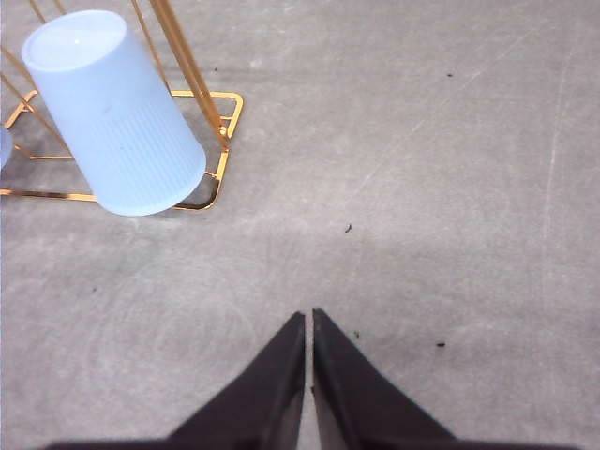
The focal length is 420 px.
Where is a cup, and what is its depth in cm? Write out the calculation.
Position in the image: (136, 150)
Endpoints: (65, 139), (163, 83)
Size in pixels = sqrt((163 - 65)^2 + (139 - 83)^2) = 113 px
Physical size ≈ 6.7 cm
Distance = focal length * physical size / size in pixels = 420 * 6.7 / 113 = 24.9 cm
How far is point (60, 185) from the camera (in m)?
0.374
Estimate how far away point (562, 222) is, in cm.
30.3
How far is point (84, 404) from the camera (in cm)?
27.6
